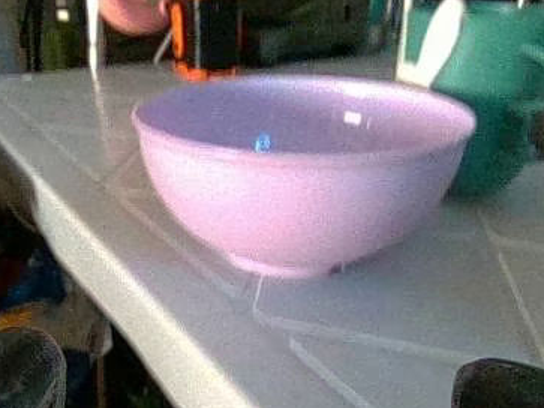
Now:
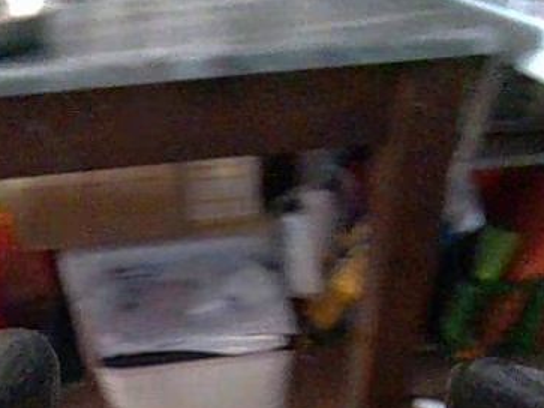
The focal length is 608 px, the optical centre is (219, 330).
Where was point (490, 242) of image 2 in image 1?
hidden
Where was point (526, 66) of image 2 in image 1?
[42, 221]
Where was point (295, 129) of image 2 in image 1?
out of view
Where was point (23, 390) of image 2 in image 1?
on the gripper
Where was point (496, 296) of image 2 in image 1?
hidden
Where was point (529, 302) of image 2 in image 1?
hidden
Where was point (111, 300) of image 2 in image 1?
out of view
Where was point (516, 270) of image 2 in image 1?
hidden
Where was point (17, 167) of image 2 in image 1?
out of view
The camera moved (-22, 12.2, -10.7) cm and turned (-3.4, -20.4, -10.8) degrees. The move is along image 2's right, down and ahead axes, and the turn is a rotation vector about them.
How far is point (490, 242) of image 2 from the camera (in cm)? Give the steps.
Same point in image 1: hidden, so can't triangulate
Estimated depth ≈ 97.8 cm
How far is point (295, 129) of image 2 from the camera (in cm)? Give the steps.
Same point in image 1: out of view, so can't triangulate
Estimated depth ≈ 53.4 cm
